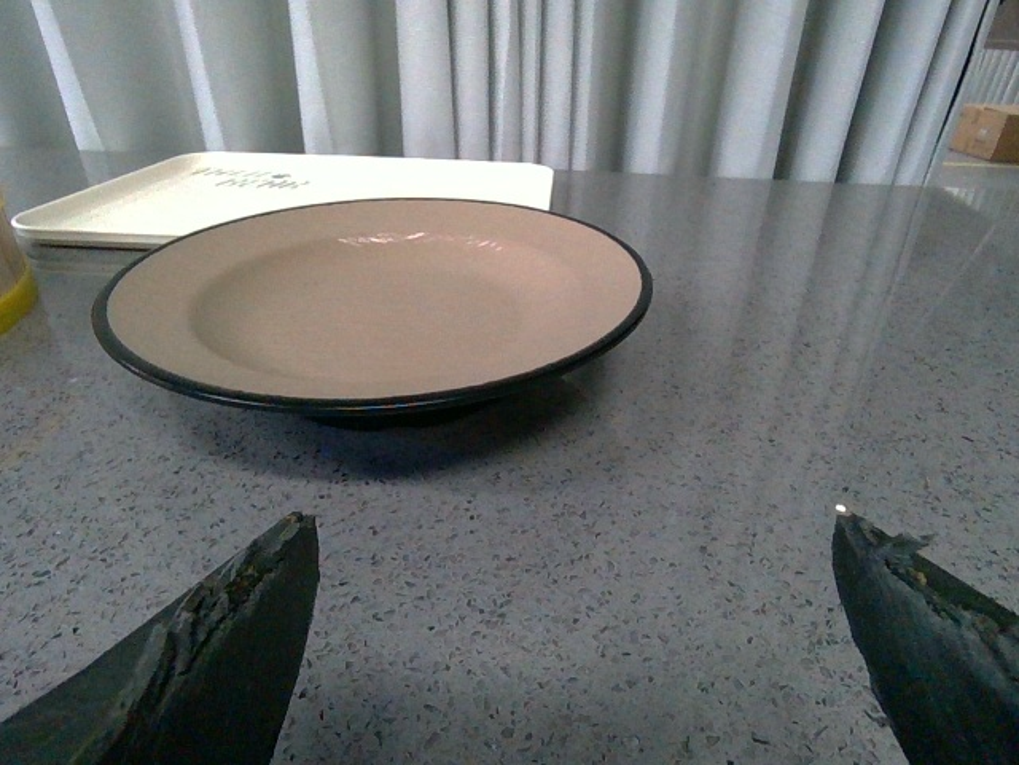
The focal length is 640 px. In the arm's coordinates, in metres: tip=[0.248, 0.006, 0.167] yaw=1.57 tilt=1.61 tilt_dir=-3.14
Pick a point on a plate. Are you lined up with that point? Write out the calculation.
Plate: pixel (376, 306)
Where the gripper would land if lowered straight down: below the picture
Error right in the picture ≈ -0.074 m
Error up in the picture ≈ 0.211 m
Picture right, in the arm's axes = (cos(yaw), sin(yaw)) = (cos(1.57), sin(1.57)) = (0.001, 1.000)
Picture up, in the arm's axes = (-sin(yaw), cos(yaw)) = (-1.000, 0.001)
Move = error right · picture right + error up · picture up = -0.074 · (0.001, 1.000) + 0.211 · (-1.000, 0.001) = (-0.211, -0.074) m
Goal = tip + move = (0.248, 0.006) + (-0.211, -0.074) = (0.037, -0.068) m
Length of the move = √((-0.211)² + (-0.074)²) = 0.224 m
Lined up (within 0.02 m)? 0.224 ≥ 0.02, so no
